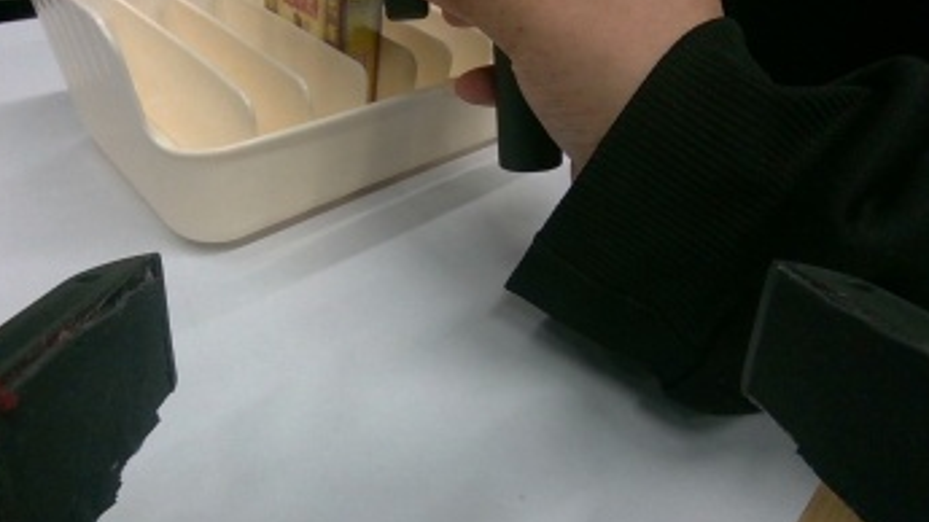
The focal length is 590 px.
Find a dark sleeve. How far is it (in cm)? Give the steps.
Pixel: (749, 170)
Opposite edges: (678, 397), (901, 60)
Apparent size = √((901 - 678)² + (397 - 60)²) = 404 px
Actual size ≈ 10.9 cm
Depth = focal length × actual size / apparent size = 590 × 10.9 / 404 = 15.9 cm
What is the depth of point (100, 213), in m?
0.250
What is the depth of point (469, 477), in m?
0.175
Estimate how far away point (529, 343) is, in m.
0.218
